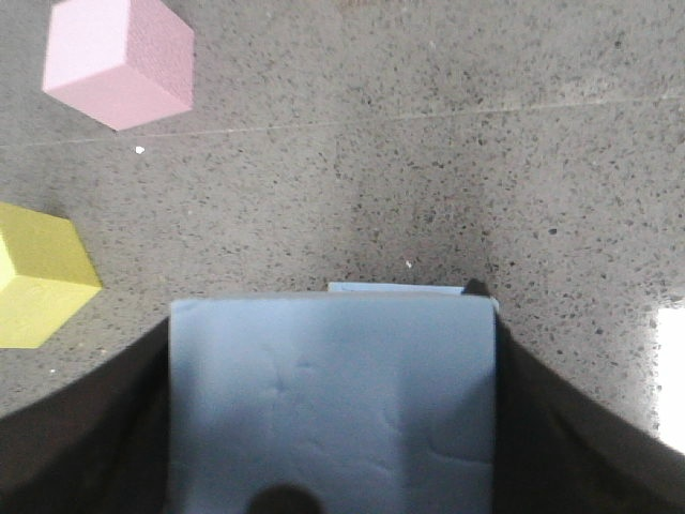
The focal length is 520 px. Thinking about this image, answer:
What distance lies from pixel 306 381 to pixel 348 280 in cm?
18.0

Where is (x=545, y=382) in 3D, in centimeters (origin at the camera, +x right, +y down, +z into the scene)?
(3.3, 2.4, 8.5)

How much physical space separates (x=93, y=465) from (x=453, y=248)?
0.20 m

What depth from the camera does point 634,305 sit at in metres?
0.22

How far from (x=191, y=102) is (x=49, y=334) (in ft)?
0.57

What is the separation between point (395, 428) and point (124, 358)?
0.155 ft

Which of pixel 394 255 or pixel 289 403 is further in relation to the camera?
pixel 394 255

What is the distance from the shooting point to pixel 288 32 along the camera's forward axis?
1.069ft

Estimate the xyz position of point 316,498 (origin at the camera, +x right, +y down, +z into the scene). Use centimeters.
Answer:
(-0.5, 4.5, 9.1)

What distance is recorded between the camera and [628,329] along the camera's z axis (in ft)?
0.72

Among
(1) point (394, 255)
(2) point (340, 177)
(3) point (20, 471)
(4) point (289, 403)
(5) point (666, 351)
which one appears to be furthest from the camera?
(2) point (340, 177)

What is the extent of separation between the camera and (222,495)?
0.09m

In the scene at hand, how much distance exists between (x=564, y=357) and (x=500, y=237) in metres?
0.06

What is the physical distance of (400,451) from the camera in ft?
0.30

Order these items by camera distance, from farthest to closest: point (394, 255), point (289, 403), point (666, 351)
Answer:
point (394, 255) > point (666, 351) > point (289, 403)

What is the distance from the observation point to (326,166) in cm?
29.3

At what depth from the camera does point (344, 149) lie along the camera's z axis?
0.29 m

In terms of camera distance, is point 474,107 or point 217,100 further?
point 217,100

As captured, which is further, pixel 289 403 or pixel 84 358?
pixel 84 358

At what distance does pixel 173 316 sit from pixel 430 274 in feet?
0.58

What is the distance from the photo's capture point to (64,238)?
33.6cm

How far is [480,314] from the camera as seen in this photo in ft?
0.31

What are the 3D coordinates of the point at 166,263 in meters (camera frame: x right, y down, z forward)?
(-0.107, 0.019, 0.319)
